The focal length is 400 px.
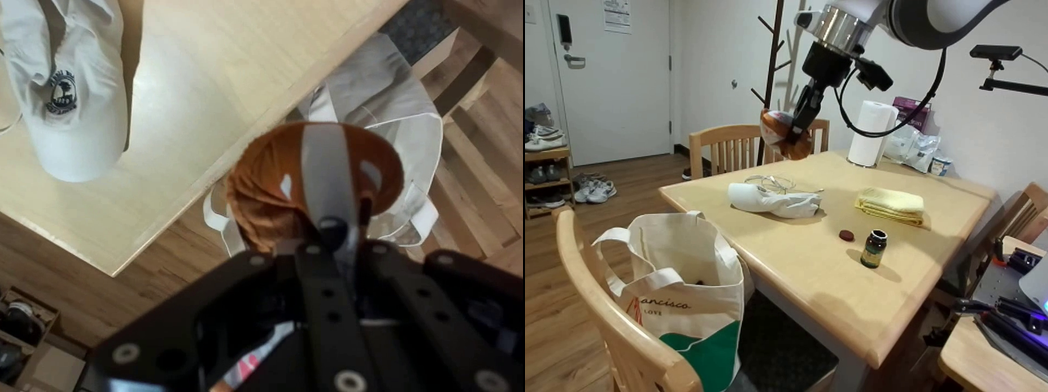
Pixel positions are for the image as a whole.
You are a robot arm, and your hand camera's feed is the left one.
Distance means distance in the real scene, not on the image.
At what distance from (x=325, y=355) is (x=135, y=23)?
1.337 feet

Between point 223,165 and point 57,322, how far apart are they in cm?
193.5

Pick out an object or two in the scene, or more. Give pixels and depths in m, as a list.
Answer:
- cap (82, 135): 0.408 m

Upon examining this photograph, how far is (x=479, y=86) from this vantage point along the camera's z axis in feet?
2.058

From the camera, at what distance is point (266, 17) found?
392 millimetres

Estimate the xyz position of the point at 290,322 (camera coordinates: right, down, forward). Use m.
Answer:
(0.009, 0.041, 0.127)

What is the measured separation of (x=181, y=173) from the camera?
498 mm

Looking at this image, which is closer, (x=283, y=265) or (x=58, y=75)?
(x=283, y=265)

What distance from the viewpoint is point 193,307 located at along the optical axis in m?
0.099

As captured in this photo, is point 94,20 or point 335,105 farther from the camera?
point 335,105

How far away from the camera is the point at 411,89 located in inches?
17.11

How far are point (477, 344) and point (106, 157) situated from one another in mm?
436

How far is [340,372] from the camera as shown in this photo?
0.233ft

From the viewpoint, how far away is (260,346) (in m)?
0.119

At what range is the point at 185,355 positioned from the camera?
0.086 metres

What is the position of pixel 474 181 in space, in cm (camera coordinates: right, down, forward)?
(29.9, -2.1, 56.7)

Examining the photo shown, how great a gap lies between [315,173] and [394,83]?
14.76 inches

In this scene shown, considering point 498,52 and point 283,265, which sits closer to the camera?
point 283,265
